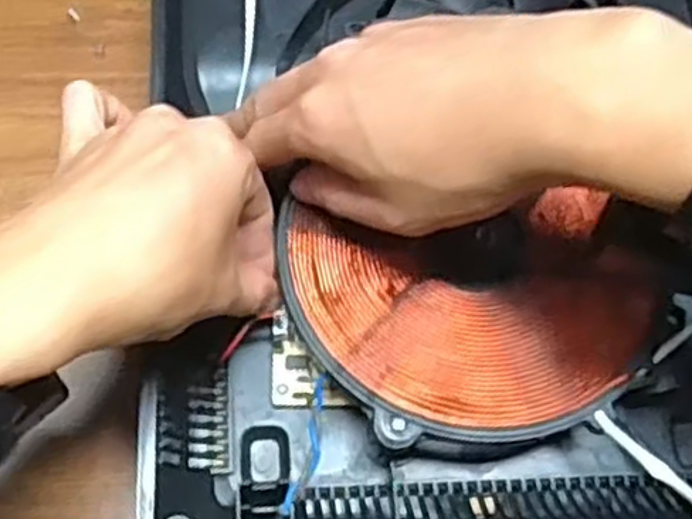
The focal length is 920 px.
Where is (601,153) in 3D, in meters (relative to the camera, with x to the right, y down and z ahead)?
(0.075, -0.032, 0.279)

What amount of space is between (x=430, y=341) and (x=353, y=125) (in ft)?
0.323

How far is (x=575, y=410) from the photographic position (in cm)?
36.2

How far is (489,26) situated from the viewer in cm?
30.1

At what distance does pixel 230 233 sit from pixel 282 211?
0.065 m

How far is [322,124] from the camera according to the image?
1.059 feet

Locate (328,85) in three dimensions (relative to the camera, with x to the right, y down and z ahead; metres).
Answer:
(-0.007, -0.062, 0.324)

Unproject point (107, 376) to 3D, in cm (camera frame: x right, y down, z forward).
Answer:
(-10.5, 5.1, 39.7)

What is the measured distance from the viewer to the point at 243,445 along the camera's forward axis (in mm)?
387

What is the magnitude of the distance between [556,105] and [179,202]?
0.398ft

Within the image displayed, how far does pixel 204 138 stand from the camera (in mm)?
317

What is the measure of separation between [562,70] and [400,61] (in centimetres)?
5.7

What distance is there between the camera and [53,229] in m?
0.277

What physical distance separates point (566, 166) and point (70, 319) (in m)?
0.156

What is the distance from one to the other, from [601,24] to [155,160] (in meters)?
0.148

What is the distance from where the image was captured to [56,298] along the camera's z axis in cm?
26.4

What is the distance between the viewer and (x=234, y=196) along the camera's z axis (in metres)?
0.321

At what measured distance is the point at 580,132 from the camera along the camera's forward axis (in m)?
0.279

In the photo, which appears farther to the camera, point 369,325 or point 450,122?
point 369,325

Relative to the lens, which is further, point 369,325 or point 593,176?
point 369,325
